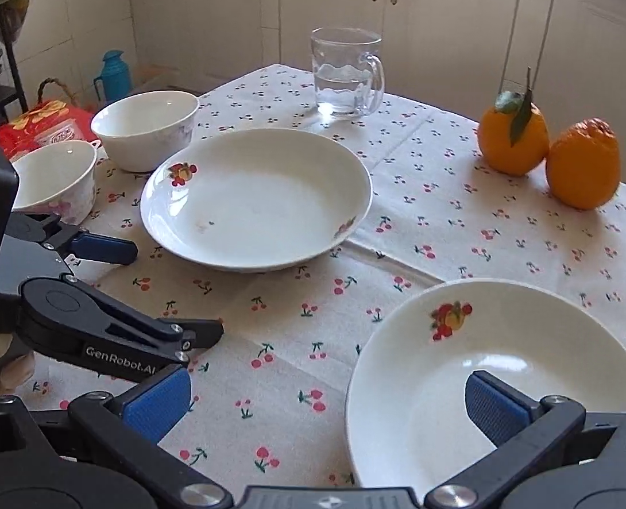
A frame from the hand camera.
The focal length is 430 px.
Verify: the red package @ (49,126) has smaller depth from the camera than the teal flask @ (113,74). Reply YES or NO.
YES
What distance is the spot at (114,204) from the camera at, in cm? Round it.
36 centimetres
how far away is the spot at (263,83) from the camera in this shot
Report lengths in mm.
565 millimetres
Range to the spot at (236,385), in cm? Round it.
23 centimetres
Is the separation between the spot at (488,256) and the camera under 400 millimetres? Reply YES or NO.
YES
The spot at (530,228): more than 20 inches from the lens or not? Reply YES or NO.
NO
